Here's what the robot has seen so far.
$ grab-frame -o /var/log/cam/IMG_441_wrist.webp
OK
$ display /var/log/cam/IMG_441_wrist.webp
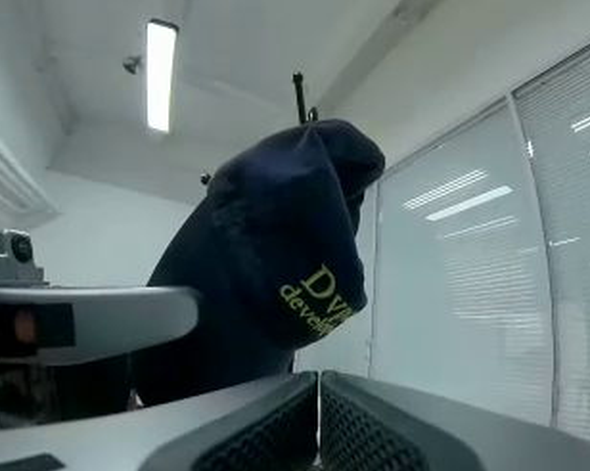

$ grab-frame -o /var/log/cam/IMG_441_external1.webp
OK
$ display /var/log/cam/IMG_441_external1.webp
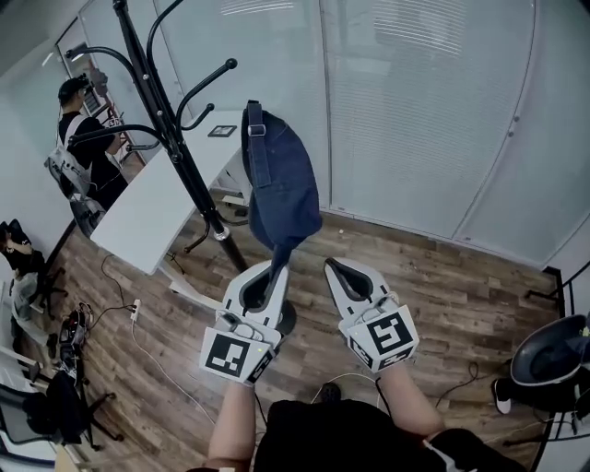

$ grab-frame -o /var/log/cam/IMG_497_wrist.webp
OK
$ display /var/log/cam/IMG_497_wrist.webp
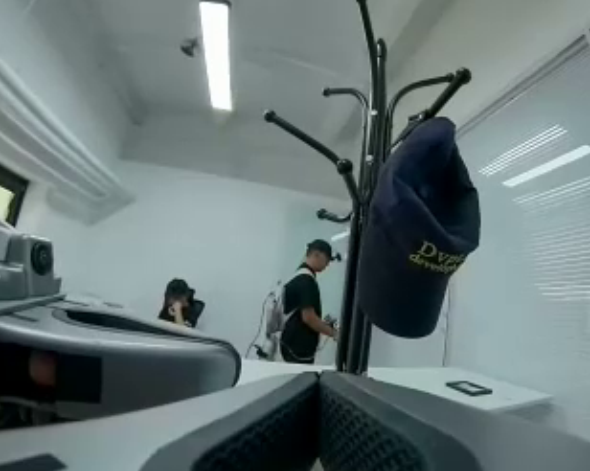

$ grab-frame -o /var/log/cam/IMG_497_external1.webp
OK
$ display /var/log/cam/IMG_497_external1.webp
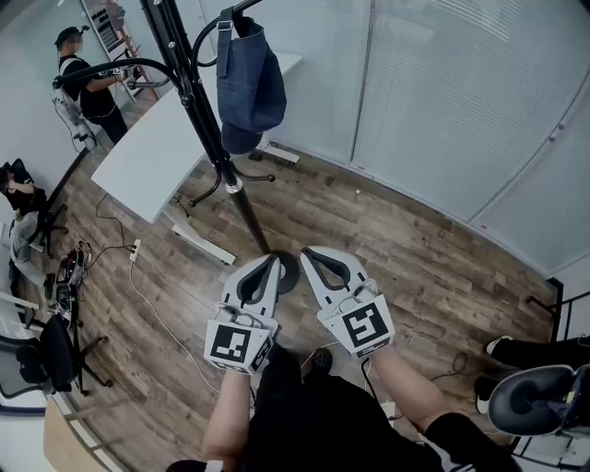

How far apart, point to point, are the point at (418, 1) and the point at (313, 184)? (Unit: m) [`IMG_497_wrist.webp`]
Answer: 2.48m
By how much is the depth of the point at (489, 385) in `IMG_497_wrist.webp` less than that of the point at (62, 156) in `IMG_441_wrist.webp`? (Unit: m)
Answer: 2.11m
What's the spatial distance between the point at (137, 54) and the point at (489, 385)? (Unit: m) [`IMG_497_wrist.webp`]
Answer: 4.02m
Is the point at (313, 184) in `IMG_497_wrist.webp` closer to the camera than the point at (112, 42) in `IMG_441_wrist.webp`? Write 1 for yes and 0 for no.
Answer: 0
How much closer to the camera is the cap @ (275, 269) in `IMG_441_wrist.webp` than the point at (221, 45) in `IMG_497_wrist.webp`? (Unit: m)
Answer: 1.78m
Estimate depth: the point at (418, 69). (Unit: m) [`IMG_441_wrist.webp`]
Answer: 1.89m
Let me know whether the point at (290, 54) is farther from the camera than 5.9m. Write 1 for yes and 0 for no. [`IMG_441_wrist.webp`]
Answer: 0
